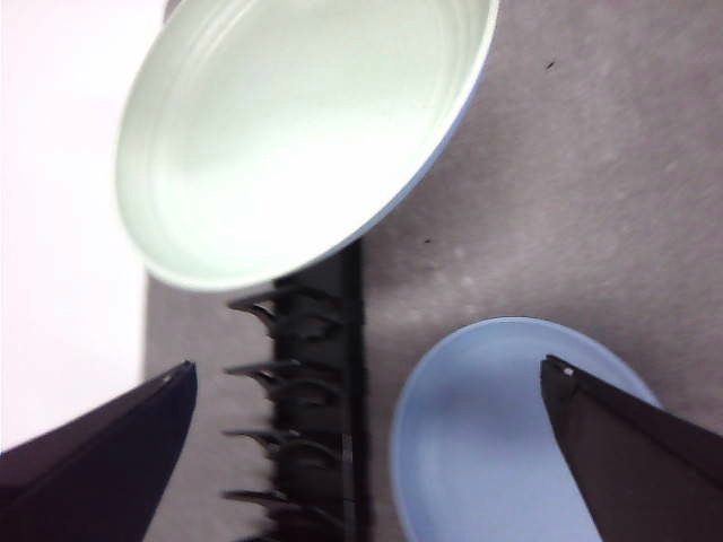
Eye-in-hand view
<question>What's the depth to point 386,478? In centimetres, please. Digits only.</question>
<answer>43.2</answer>
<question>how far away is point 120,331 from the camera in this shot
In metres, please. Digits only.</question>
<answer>0.751</answer>
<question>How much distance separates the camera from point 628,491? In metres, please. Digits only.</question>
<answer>0.098</answer>
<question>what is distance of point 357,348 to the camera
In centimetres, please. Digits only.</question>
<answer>46.4</answer>
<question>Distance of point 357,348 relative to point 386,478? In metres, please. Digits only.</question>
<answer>0.112</answer>
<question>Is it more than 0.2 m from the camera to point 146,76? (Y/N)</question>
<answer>Y</answer>
